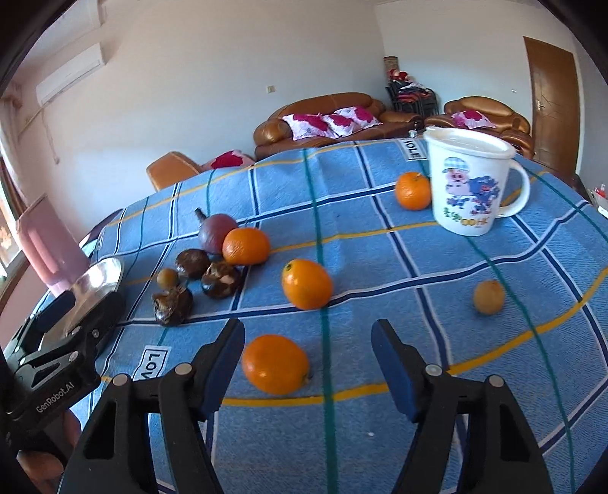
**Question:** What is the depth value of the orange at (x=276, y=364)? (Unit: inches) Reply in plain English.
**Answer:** The orange at (x=276, y=364) lies at roughly 4.8 in from the camera.

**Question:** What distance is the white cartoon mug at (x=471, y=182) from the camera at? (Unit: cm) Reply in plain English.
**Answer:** In camera coordinates, the white cartoon mug at (x=471, y=182) has a depth of 16.1 cm.

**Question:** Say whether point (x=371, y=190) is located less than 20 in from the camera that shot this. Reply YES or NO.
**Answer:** YES

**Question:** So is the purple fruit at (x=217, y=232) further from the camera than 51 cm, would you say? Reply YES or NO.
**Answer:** NO

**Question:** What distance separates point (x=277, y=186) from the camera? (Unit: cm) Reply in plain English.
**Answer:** In this image, the depth of point (x=277, y=186) is roughly 30.6 cm.

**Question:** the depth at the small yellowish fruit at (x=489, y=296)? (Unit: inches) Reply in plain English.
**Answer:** The range from the camera to the small yellowish fruit at (x=489, y=296) is 5.0 in.

